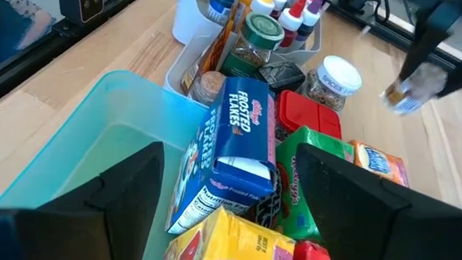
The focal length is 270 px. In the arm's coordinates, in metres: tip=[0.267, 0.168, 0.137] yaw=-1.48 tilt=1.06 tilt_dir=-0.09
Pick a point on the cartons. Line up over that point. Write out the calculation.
Cartons: pixel (229, 140)
Where the gripper would land: (164, 241)
Offset right in the image ≈ 0.009 m
Offset up in the image ≈ 0.024 m
Image right, in the arm's axes = (cos(yaw), sin(yaw)) = (cos(-1.48), sin(-1.48)) = (0.091, -0.996)
Image up, in the arm's axes = (-sin(yaw), cos(yaw)) = (0.996, 0.091)
Move = offset right · image right + offset up · image up = 0.009 · (0.091, -0.996) + 0.024 · (0.996, 0.091) = (0.025, -0.007) m
New position = tip + move = (0.267, 0.168) + (0.025, -0.007) = (0.292, 0.161) m
Distance to move = √(0.025² + (-0.007)²) = 0.026 m
Lined up already (within 0.02 m)? 0.026 ≥ 0.02, so no
